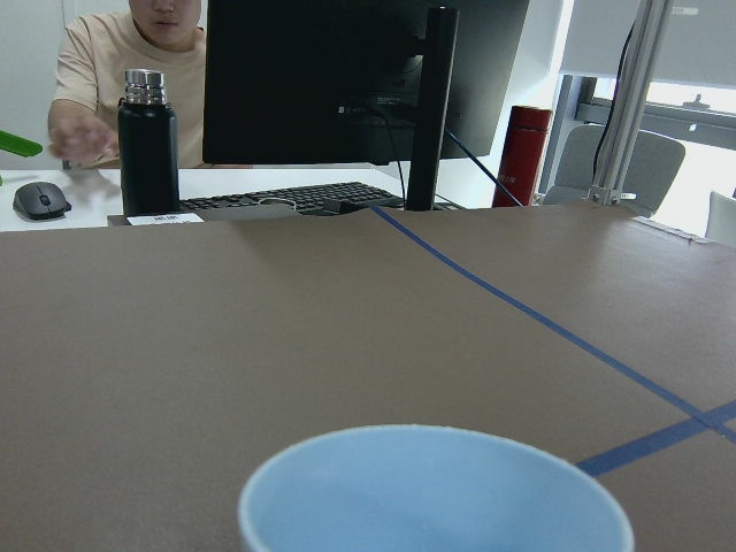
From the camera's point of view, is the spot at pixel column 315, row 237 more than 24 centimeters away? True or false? true
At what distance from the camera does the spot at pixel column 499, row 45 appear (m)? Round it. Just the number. 0.84
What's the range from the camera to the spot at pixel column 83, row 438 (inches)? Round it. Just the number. 9
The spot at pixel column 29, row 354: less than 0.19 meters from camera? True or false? false
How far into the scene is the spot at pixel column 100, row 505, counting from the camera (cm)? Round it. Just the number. 20
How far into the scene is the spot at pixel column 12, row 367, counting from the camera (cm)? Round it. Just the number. 28
